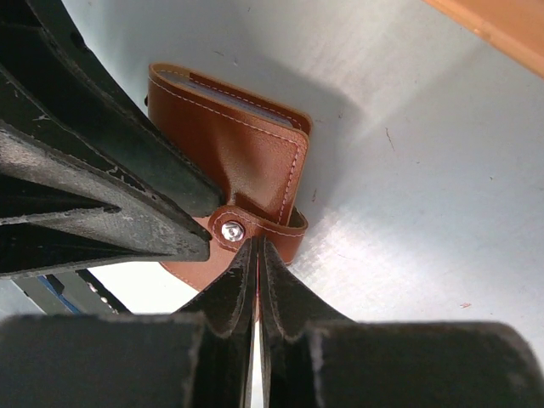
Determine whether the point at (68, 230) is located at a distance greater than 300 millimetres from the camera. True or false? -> false
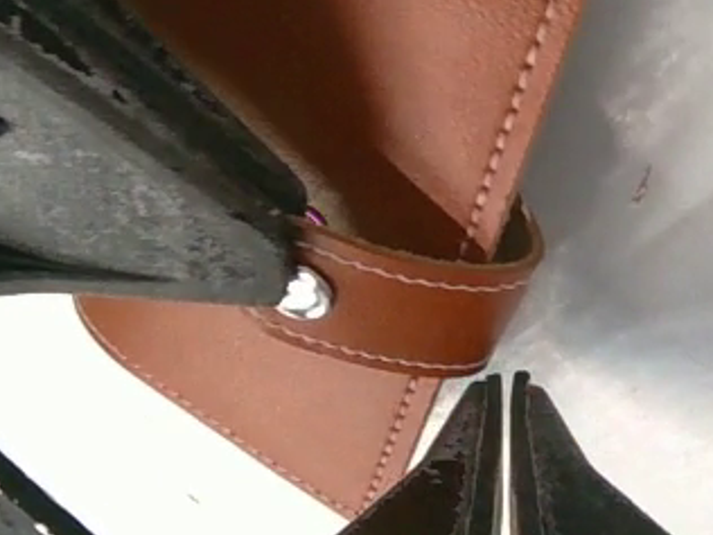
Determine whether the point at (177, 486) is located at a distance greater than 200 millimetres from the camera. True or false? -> true
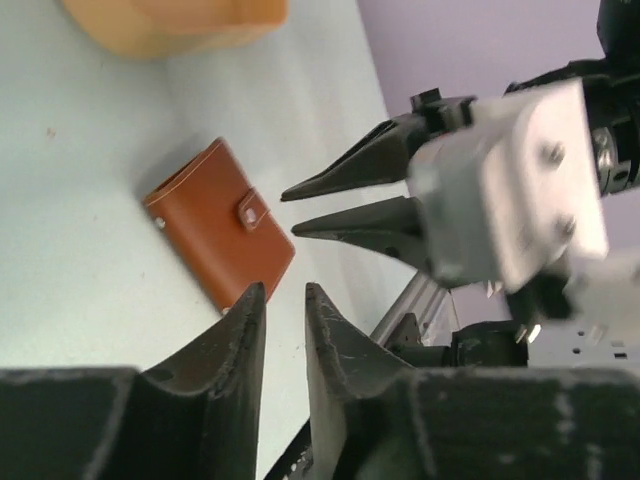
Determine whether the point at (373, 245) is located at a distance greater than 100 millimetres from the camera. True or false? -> true
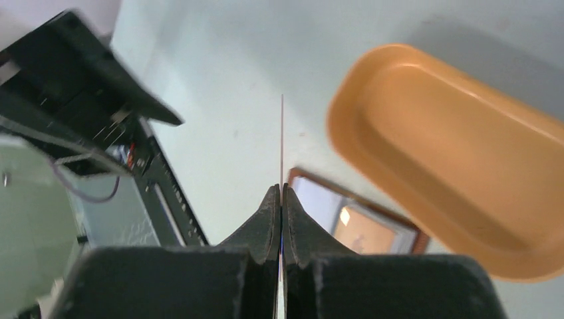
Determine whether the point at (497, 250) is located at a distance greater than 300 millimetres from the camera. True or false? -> false
